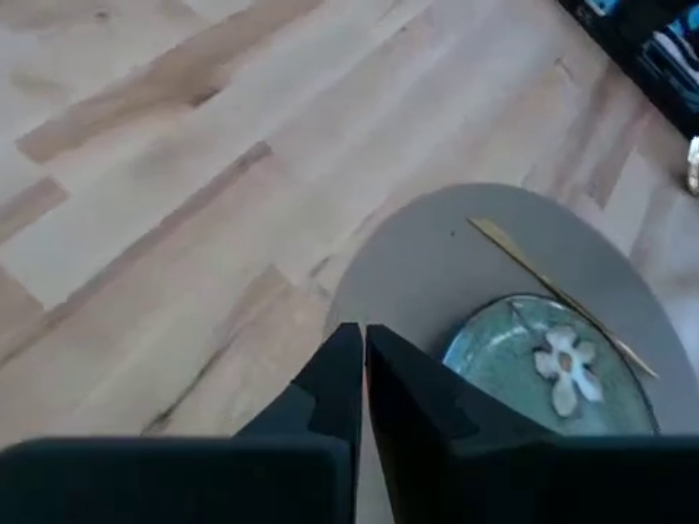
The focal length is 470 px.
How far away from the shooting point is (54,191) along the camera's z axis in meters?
0.259

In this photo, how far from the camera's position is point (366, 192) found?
1.172ft

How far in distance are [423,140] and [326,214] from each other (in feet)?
0.406

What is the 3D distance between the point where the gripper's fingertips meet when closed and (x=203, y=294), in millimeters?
193

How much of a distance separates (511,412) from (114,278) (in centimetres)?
24.7

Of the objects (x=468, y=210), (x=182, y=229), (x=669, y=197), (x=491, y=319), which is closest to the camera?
(x=182, y=229)

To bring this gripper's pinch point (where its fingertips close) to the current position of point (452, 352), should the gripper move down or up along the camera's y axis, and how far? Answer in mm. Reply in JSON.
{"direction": "down", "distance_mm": 41}

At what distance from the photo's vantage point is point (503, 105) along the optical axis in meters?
0.467

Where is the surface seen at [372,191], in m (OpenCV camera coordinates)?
(0.016, -0.053, 0.360)

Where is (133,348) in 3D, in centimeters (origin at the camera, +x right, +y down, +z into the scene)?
(-11.9, 4.8, 25.2)

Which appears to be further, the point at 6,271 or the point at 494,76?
the point at 494,76

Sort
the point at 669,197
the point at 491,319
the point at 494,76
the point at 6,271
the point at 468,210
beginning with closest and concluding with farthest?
the point at 6,271 < the point at 491,319 < the point at 468,210 < the point at 494,76 < the point at 669,197

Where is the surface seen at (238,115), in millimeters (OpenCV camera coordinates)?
(-79, -103, 329)

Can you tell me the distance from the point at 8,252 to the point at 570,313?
38.3 centimetres

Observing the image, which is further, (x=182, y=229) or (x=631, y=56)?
(x=631, y=56)

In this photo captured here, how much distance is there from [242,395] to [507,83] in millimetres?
399

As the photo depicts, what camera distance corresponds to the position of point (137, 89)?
302mm

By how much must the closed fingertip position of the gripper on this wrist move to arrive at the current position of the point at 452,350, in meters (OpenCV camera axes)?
(0.064, 0.039, 0.211)

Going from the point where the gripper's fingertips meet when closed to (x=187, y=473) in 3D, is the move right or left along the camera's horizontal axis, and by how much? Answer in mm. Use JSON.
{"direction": "left", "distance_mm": 16}

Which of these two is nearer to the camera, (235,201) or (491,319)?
(235,201)

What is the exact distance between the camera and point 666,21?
55.8 centimetres

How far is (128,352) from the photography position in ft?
0.821

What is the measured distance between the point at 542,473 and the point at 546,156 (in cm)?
48.1

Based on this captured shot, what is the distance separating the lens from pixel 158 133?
0.299 m

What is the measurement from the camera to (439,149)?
0.407 metres

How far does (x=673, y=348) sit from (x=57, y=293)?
1.707 feet

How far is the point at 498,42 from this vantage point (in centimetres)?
50.0
